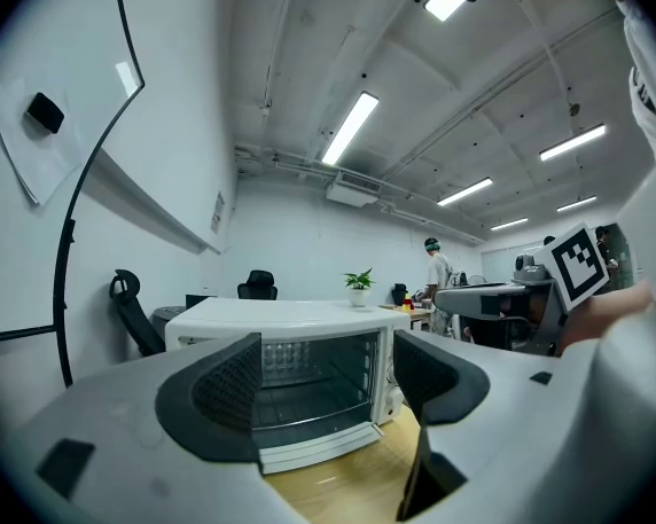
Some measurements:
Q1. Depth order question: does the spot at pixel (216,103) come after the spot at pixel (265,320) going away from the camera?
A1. yes

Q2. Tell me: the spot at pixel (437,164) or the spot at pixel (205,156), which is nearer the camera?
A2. spot at pixel (205,156)

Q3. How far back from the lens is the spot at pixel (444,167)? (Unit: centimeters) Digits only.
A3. 293

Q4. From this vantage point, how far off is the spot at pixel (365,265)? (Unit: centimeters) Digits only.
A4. 362

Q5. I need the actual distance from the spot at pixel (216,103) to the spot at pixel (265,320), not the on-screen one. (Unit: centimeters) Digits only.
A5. 206

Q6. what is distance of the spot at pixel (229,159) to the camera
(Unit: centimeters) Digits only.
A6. 207

